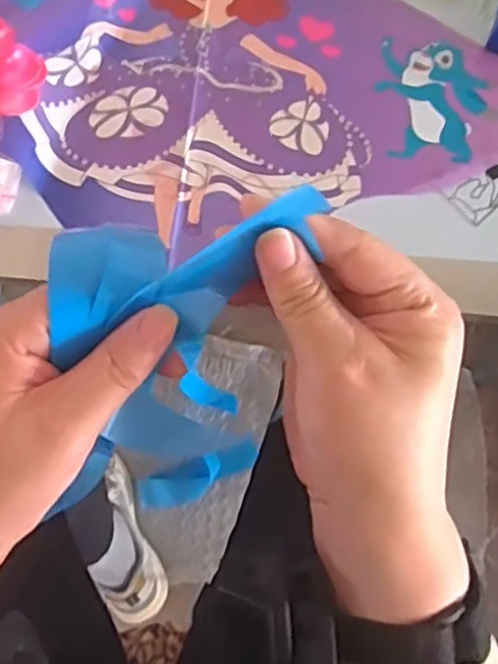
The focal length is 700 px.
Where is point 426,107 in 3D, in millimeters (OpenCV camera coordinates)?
(197, -249, 751)

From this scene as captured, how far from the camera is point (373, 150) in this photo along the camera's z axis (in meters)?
0.74

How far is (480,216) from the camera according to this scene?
2.385ft

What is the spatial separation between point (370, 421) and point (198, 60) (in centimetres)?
61.8

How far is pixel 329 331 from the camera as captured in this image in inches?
9.97

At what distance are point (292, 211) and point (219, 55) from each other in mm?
581

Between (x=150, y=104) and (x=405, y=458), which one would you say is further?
(x=150, y=104)

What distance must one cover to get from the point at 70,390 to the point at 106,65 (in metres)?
0.60

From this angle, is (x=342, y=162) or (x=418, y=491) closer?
(x=418, y=491)

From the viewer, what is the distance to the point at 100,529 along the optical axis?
0.90 m

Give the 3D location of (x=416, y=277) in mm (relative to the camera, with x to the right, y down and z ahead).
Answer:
(61, -21, 258)

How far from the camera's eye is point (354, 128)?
0.75 metres

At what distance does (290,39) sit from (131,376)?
62.4 centimetres

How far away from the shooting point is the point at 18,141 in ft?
2.32

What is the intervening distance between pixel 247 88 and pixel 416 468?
59.1 cm

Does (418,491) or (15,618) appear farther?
(15,618)

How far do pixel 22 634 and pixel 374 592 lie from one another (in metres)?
0.15

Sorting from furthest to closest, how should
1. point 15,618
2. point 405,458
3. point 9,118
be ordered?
1. point 9,118
2. point 15,618
3. point 405,458

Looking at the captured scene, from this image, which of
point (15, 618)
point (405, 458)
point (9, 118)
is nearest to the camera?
point (405, 458)

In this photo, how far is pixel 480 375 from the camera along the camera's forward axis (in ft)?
3.63

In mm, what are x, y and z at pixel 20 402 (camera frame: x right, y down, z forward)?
(-82, 25, 256)

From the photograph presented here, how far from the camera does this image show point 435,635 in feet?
0.92

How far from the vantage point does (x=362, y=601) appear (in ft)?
0.94
